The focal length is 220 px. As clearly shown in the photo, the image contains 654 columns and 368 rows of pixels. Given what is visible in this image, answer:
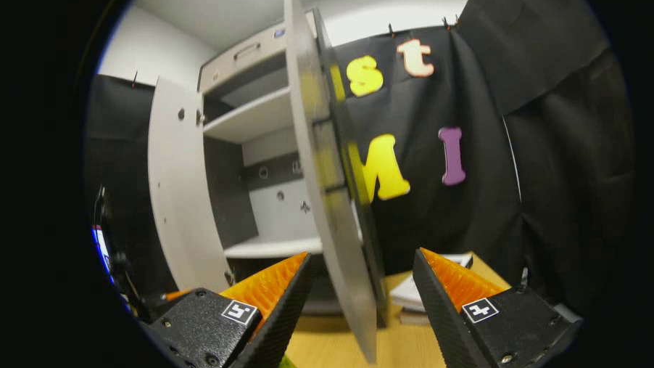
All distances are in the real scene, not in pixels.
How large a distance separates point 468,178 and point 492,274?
584 mm

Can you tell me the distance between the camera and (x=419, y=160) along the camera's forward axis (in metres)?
0.961

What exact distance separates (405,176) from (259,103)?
0.728 meters

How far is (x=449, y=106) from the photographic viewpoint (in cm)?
91.5

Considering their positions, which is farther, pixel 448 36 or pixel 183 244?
pixel 448 36

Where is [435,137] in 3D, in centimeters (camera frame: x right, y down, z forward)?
(51.6, -25.5, 94.5)

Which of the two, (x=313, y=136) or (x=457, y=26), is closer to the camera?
(x=313, y=136)

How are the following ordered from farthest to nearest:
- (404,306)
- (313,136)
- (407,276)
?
1. (407,276)
2. (404,306)
3. (313,136)

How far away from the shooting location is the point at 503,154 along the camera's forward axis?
86.0 cm

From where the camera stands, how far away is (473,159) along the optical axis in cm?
90.9

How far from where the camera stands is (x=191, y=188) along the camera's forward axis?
0.602 metres

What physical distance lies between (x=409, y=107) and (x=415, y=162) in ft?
1.022

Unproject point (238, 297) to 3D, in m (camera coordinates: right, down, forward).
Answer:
(-0.048, 0.066, 0.089)

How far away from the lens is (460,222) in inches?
36.73

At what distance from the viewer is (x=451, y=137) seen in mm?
929

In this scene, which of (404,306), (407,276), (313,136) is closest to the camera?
(313,136)

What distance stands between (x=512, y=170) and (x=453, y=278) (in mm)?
1186

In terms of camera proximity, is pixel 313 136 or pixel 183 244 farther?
pixel 183 244

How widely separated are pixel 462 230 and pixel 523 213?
1.366 feet

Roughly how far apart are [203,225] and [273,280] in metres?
0.640

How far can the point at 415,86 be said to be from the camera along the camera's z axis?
3.102 ft

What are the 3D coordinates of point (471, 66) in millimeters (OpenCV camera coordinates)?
(812, -786, 871)

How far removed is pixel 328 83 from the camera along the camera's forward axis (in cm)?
47.8
